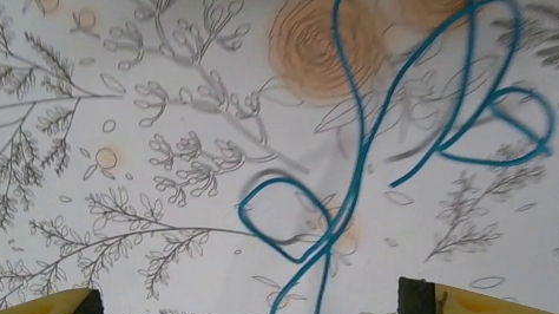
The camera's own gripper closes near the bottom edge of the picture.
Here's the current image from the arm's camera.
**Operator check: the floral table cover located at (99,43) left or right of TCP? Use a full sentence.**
To center on the floral table cover located at (99,43), the arm must translate left.

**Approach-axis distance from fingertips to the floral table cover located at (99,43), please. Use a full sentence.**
To be level with the floral table cover located at (99,43), the gripper must still advance 10.4cm.

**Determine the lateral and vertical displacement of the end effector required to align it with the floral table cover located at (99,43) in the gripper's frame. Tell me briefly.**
Go 5.7cm to the left and 2.8cm up.

